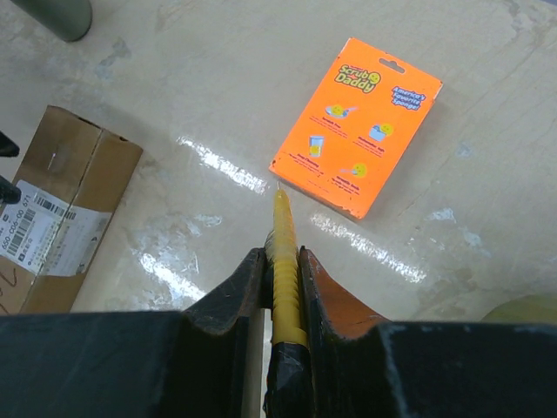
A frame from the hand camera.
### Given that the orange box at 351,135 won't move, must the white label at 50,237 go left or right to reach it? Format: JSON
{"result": "right"}

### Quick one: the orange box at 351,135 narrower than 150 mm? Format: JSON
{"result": true}

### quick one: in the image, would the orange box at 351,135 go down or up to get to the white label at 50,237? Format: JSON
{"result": "down"}

